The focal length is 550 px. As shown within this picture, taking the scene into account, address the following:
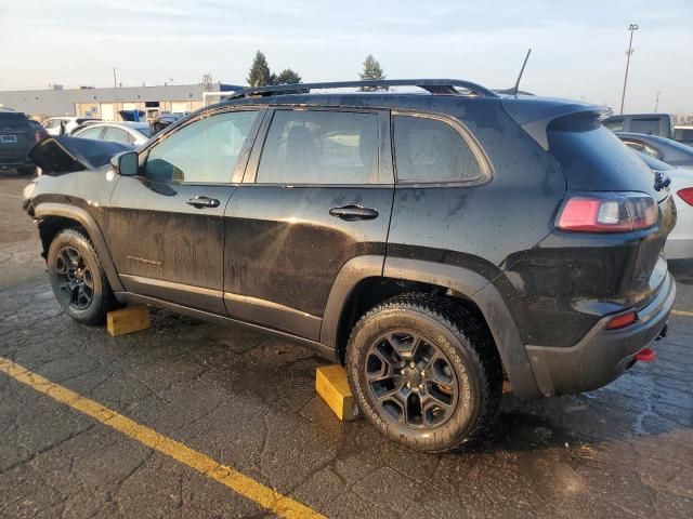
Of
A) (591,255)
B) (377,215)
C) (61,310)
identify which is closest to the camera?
(591,255)

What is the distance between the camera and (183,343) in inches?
161

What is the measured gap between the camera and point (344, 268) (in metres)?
2.80

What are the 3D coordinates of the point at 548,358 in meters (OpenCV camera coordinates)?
(0.89, 0.44, 2.42)

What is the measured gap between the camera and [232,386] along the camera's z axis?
3.44m

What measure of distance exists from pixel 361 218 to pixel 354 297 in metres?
0.43

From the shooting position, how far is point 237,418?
3.06 meters

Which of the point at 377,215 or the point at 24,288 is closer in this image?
the point at 377,215

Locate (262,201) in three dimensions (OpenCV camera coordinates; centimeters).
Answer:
(-48, -33, 311)

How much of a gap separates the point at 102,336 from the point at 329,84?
8.49 feet

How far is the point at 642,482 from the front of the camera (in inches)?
100

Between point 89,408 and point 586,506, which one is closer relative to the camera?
point 586,506

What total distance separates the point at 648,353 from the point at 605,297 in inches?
19.4

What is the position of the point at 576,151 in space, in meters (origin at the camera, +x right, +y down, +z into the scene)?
(1.03, -0.48, 2.46)

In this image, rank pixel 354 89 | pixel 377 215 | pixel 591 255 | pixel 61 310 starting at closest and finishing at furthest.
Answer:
pixel 591 255
pixel 377 215
pixel 354 89
pixel 61 310

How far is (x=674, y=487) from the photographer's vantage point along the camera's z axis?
250cm

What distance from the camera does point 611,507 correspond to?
2383mm

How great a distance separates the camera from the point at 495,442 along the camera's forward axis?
287 centimetres

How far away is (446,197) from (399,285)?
23.9 inches

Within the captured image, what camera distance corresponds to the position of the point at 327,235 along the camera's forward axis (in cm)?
284

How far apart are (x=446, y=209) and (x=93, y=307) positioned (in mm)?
3011

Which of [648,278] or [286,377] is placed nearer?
[648,278]

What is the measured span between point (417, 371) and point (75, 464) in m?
1.72
